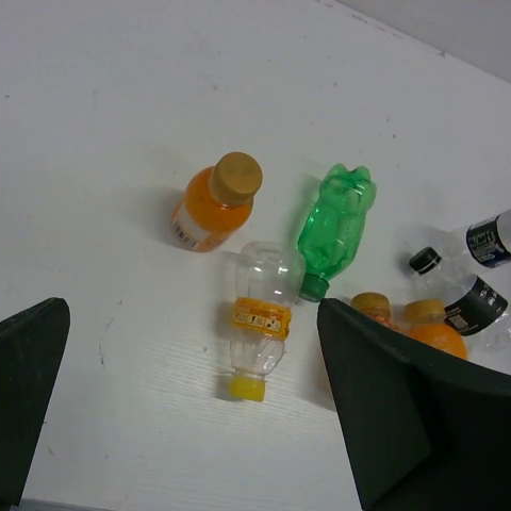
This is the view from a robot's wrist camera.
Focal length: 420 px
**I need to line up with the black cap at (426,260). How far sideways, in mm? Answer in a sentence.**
The left/right gap between the gripper fingers and the black cap at (426,260) measures 258 mm to the right.

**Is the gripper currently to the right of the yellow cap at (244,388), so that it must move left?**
No

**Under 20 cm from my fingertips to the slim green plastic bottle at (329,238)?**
No

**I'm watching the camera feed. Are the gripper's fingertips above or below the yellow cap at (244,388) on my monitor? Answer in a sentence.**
The gripper's fingertips appear above the yellow cap at (244,388) in the image.

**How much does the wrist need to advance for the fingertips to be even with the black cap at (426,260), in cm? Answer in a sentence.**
The forward offset of the black cap at (426,260) from the gripper's fingertips along the gripper's axis is 22.1 cm.

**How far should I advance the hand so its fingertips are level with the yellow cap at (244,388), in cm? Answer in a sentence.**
Along the gripper's pointing direction, the yellow cap at (244,388) lies ahead of the fingertips by 6.6 cm.

